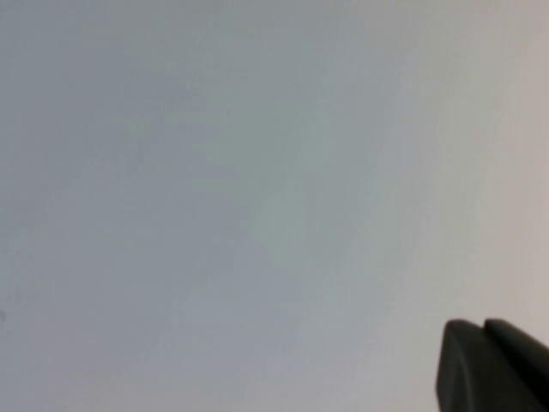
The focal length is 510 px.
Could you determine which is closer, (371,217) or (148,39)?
(148,39)

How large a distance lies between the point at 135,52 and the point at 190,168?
0.125 m

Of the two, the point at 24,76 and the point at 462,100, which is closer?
the point at 24,76

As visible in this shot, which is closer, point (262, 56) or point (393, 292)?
point (262, 56)

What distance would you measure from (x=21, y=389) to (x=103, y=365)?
0.289 feet

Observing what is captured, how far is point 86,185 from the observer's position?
1.748 feet

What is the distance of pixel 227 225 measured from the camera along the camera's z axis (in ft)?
1.822

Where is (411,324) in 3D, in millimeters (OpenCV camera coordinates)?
(164, 122, 602)

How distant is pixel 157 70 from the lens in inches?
20.46

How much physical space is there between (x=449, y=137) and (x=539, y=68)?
12.6cm

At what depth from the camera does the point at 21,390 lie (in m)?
0.557

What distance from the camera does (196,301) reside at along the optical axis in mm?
568

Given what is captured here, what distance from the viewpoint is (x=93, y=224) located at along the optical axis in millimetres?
541

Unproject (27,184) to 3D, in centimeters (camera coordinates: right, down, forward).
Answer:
(-24.6, -3.5, 52.8)

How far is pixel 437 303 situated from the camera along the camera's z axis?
601mm

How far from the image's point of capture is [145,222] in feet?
1.790

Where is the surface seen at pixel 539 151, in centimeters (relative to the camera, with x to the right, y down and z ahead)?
(30.4, -7.7, 58.8)

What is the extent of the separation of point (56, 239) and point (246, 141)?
224 millimetres

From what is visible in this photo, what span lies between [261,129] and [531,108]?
305mm

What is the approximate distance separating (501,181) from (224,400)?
401 mm

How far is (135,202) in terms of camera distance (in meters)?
0.541
